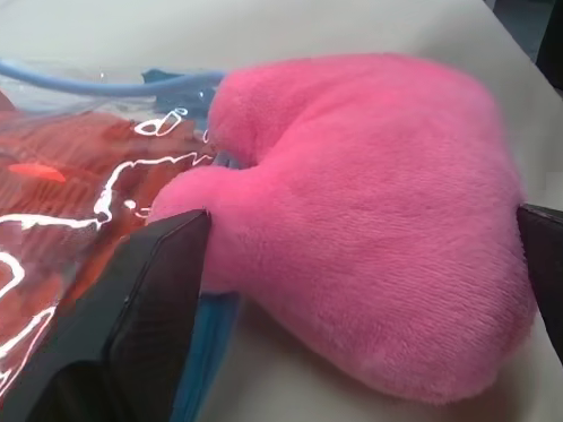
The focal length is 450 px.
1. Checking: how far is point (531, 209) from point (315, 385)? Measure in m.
0.068 meters
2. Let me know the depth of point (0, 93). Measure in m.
0.184 meters
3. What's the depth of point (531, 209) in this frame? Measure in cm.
8.8 centimeters
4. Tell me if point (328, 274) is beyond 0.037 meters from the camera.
yep
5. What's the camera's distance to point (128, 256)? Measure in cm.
7.3 centimeters
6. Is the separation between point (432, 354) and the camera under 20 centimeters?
yep
